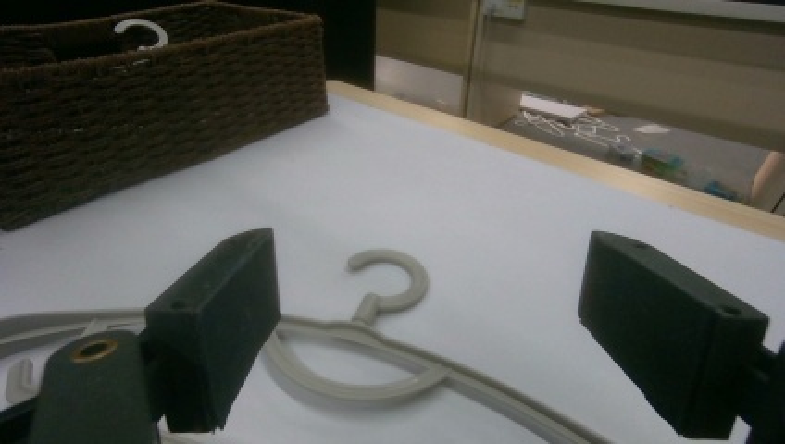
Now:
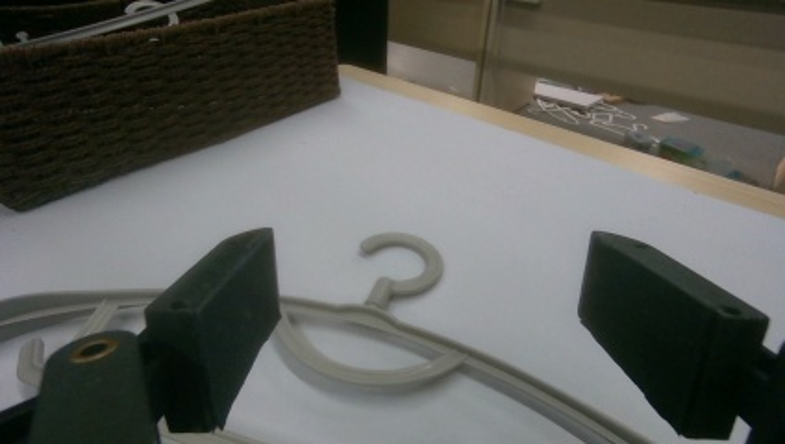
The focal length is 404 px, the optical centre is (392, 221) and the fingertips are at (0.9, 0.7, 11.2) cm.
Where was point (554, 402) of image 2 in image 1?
[536, 415]
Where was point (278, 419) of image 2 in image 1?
[267, 435]
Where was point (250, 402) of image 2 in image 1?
[240, 418]
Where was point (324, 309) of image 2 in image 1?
[313, 326]
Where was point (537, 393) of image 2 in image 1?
[520, 406]
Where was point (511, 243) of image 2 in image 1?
[496, 258]
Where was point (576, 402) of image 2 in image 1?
[557, 414]
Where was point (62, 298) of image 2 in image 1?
[50, 319]
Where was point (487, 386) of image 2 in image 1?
[471, 399]
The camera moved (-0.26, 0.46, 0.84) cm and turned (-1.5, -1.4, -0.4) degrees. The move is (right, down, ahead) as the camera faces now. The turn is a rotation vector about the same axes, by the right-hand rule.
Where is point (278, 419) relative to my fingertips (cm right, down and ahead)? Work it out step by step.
Match in image 1: (267, 435)
Lens distortion: small
With the camera's turn undone = (267, 435) rotated by (1.5, 1.4, 0.4) degrees = (278, 419)
Shift in x = 278 − 278 = 0 px, too small to triangulate
Depth ≈ 20.3 cm
Right of the camera = (x − centre x) × depth / focal length = (278 − 392) × 20.3 / 404 = -5.7 cm
Down from the camera = (y − centre y) × depth / focal length = (419 − 221) × 20.3 / 404 = 9.9 cm
From the fingertips = (right, down, depth) − fingertips = (-5.7, 9.9, 20.3) − (0.9, 0.7, 11.2) = (-6.6, 9.2, 9.1) cm
Between the fingers? no
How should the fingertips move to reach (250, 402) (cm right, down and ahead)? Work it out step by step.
Match in image 1: (240, 418)
Lens distortion: small
With the camera's turn undone = (240, 418) rotated by (1.5, 1.4, 0.4) degrees = (252, 402)
Shift in x = 252 − 250 = 2 px, too small to triangulate
Depth ≈ 21.0 cm
Right of the camera = (x − centre x) × depth / focal length = (250 − 392) × 21.0 / 404 = -7.4 cm
Down from the camera = (y − centre y) × depth / focal length = (402 − 221) × 21.0 / 404 = 9.4 cm
From the fingertips = (right, down, depth) − fingertips = (-7.4, 9.4, 21.0) − (0.9, 0.7, 11.2) = (-8.3, 8.7, 9.8) cm
Between the fingers? no
